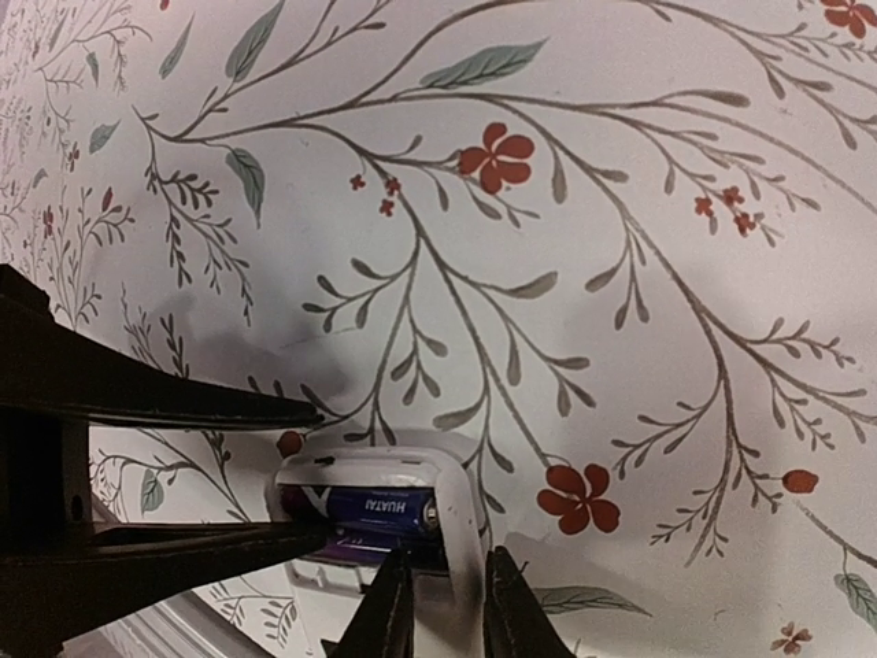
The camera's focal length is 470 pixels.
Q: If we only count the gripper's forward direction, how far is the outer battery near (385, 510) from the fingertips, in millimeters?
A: The remaining forward travel before the fingers are even with the outer battery near (385, 510) is 5 mm.
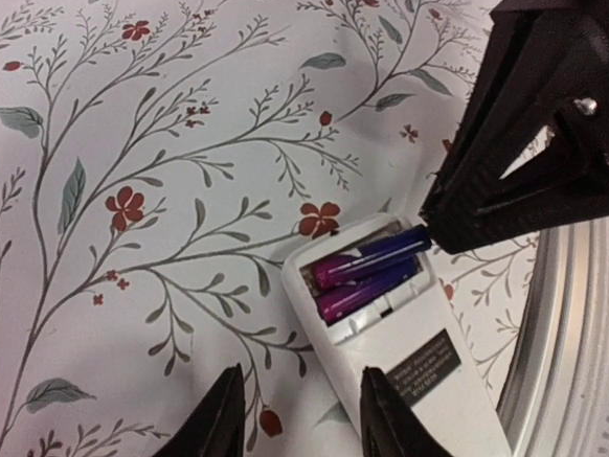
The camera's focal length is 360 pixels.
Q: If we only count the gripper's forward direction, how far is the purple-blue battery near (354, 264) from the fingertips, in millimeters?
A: The remaining forward travel before the fingers are even with the purple-blue battery near (354, 264) is 36 mm.
